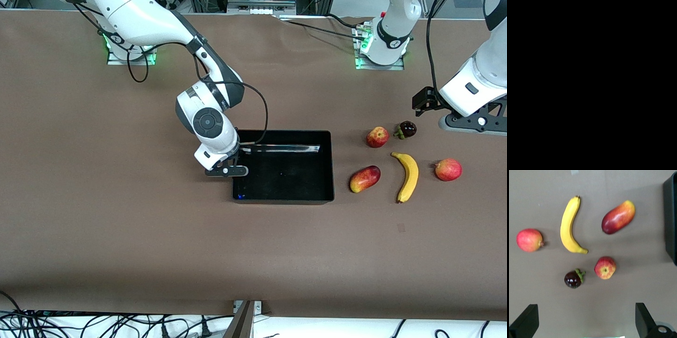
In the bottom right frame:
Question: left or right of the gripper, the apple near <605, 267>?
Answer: Pretty sure it's right.

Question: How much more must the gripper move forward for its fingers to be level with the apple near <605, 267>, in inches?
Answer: About 14.1 inches along the axis.

